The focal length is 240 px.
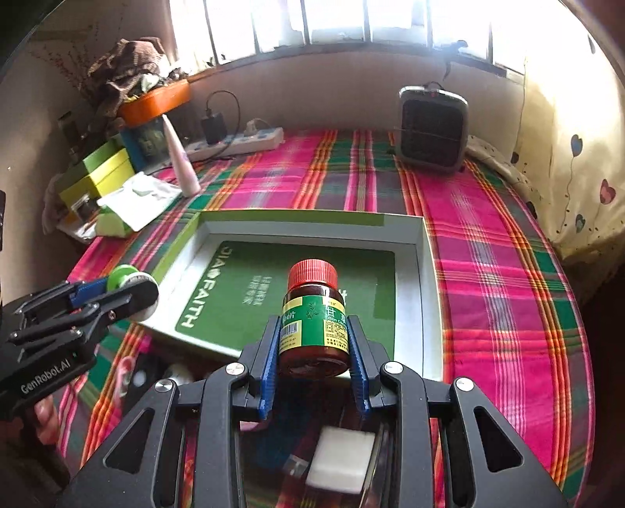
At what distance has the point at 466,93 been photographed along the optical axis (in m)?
0.336

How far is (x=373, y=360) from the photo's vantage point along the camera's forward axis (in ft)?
0.262

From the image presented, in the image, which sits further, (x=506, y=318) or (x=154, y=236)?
(x=154, y=236)

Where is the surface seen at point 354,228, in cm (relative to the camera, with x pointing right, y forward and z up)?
(4.1, 22.5, 3.3)

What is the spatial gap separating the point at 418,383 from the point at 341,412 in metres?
0.092

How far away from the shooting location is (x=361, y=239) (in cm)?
23.2

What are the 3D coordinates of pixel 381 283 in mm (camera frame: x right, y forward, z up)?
(60, 200, -18)

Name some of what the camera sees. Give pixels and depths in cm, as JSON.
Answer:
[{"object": "white block", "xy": [340, 459], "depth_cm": 10.1}, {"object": "spool", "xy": [129, 279], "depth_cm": 12.5}, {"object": "box", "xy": [426, 274], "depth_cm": 18.0}, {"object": "brown pill bottle", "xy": [315, 321], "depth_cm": 9.6}]

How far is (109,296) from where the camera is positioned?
3.96 inches

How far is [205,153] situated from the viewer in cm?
45.9

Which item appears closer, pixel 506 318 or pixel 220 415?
pixel 220 415

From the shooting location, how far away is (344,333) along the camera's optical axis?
0.099 m

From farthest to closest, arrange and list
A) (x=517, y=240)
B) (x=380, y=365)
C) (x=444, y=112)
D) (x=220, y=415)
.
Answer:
(x=444, y=112), (x=517, y=240), (x=380, y=365), (x=220, y=415)

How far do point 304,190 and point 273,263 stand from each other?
133 millimetres

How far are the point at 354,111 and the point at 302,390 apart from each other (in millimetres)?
550

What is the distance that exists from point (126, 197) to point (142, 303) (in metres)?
0.309

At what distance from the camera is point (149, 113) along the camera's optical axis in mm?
432

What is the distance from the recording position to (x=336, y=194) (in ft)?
0.995
